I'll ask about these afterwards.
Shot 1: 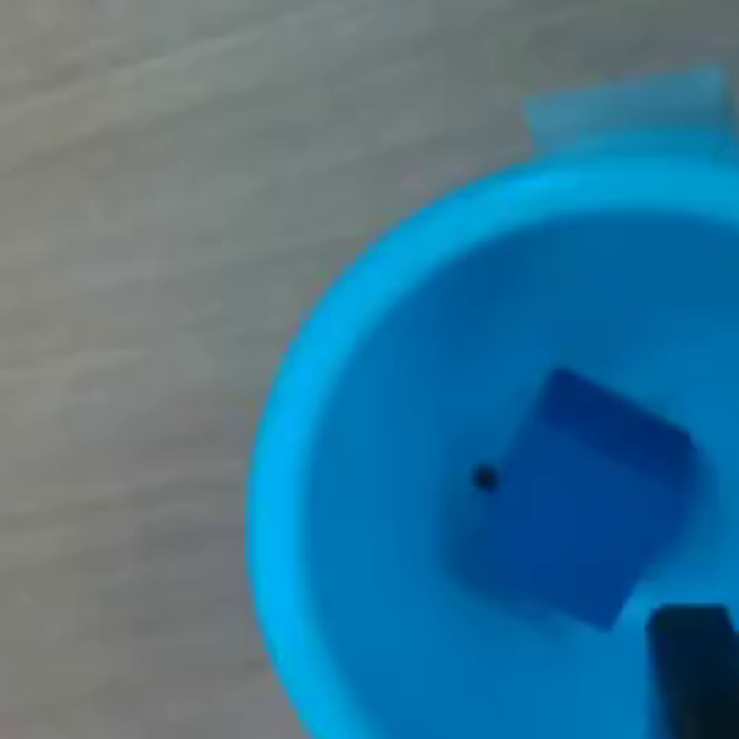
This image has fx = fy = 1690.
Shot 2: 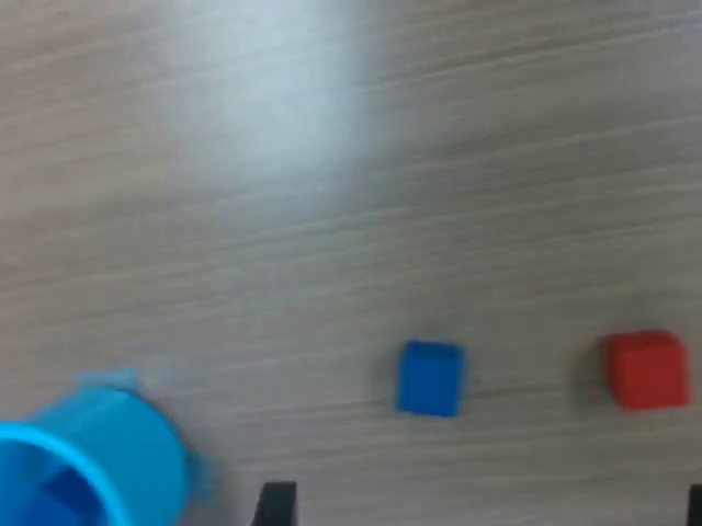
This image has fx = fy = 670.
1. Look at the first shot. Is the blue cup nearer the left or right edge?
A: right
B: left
A
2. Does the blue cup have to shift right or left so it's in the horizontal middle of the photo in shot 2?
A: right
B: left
A
